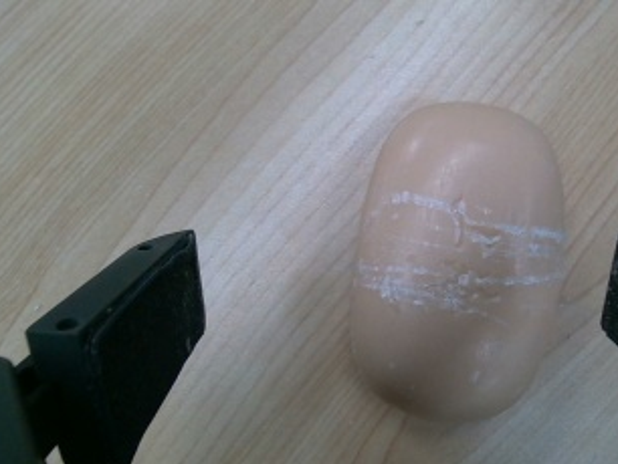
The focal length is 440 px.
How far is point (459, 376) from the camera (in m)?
0.12
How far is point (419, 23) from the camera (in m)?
0.15
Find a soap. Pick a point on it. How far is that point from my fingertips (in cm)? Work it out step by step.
Where the fingertips would meet: pixel (395, 271), depth ≈ 11.4 cm
Soap: pixel (459, 267), depth ≈ 11.5 cm
Ahead = object depth - fingertip depth = 11.5 - 11.4 = 0.1 cm
Right of the fingertips ≈ 1.7 cm
Down from the fingertips ≈ -0.1 cm
Total distance = √(ahead² + right² + down²) = √(0.1² + 1.7² + (-0.1)²) = 1.7 cm
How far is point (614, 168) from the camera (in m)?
0.14
